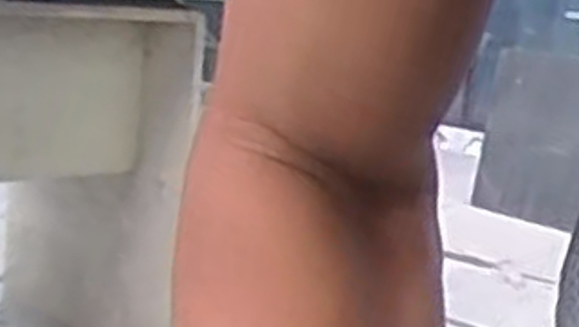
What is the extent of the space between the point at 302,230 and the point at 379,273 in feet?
0.093

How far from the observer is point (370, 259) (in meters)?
0.327

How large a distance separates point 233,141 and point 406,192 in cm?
5.8

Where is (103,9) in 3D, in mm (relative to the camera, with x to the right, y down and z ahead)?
(-287, -237, 1756)

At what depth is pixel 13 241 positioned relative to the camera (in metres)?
2.328

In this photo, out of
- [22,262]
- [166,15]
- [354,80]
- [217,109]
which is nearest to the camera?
[354,80]

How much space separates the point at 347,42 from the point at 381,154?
42 mm

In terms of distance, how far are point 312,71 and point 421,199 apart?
0.073 metres

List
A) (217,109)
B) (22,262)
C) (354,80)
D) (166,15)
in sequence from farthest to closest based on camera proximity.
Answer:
(22,262) → (166,15) → (217,109) → (354,80)

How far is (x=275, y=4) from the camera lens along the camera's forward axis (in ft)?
0.992

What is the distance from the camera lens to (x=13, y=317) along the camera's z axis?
2308mm

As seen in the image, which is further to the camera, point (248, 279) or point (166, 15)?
point (166, 15)

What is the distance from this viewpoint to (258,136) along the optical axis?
0.324 metres

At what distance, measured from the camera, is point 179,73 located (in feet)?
6.386

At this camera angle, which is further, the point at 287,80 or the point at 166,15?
the point at 166,15

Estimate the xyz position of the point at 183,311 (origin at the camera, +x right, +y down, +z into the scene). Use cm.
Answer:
(-3.0, 4.1, 32.0)

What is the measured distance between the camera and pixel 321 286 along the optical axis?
1.026 feet

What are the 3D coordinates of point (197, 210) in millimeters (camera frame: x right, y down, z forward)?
(-27, 14, 329)

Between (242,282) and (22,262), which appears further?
(22,262)

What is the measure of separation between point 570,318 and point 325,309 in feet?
0.283

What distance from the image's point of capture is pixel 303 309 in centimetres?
30.8

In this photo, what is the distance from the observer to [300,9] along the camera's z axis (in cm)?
29.5

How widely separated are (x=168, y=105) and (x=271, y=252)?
161.5 centimetres
